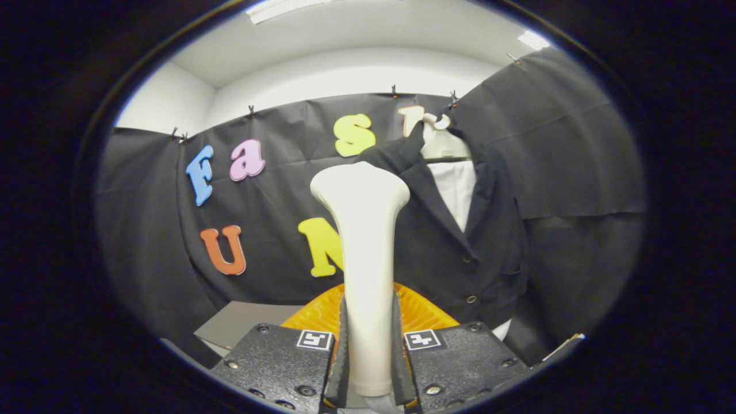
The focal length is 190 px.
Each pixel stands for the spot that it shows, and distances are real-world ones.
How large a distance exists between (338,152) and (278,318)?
31.19 inches

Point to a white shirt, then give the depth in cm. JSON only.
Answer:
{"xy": [457, 187], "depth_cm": 36.4}

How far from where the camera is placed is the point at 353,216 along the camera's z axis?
122 mm

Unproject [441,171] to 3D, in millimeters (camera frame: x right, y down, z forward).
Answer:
(140, -93, 357)

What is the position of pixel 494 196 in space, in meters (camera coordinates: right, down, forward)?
(0.277, -0.039, 0.358)

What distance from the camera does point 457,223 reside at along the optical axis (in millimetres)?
323

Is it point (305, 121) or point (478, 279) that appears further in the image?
point (305, 121)

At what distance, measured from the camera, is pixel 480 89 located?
23.20 inches

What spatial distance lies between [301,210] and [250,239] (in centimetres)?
32.0

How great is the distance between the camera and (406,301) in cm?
10.4

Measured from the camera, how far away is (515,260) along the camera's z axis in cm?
34.7

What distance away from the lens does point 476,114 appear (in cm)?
70.5

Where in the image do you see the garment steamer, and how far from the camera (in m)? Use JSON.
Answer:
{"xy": [363, 230], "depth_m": 0.119}

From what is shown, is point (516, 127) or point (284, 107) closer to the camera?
point (516, 127)

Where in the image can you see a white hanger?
(440, 146)

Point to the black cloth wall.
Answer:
(575, 172)

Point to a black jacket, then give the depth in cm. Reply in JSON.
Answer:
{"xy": [454, 241], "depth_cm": 33.1}

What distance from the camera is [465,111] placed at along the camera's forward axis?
779mm

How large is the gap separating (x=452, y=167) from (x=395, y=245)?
0.222 metres

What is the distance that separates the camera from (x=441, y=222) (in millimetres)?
321

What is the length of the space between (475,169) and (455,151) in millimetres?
69

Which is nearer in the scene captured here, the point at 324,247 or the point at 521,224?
the point at 521,224
